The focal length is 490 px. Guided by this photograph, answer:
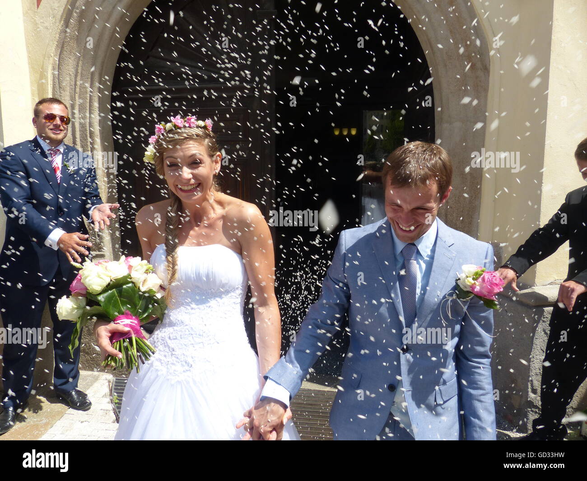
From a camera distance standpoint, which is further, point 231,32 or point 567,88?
point 231,32

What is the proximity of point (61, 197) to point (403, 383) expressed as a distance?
3002 millimetres

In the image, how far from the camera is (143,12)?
14.3 feet

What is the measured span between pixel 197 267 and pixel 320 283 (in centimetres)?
457

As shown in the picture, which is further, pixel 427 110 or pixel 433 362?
pixel 427 110

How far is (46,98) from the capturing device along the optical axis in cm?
375

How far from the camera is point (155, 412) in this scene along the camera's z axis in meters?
2.16

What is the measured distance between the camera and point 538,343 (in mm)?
3463

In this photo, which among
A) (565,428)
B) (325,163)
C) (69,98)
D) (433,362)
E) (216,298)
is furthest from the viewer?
(325,163)

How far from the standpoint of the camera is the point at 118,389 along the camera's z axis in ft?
13.6

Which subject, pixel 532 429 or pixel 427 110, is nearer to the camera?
pixel 532 429

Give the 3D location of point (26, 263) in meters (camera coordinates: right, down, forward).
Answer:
(-1.99, 0.17, 3.65)

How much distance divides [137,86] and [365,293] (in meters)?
3.53

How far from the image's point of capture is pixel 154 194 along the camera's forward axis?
15.5 ft

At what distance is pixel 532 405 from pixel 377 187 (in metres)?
2.98

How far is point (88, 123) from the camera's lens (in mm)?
4219

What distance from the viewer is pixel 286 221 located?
996 cm

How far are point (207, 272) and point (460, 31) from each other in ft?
9.39

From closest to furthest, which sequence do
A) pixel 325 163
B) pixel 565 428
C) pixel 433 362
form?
pixel 433 362, pixel 565 428, pixel 325 163

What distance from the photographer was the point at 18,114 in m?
4.00

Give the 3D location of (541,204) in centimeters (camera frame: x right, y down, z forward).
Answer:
(178, -26, 351)

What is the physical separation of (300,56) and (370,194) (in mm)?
3640

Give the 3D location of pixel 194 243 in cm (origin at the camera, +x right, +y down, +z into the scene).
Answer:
(-48, 1, 239)
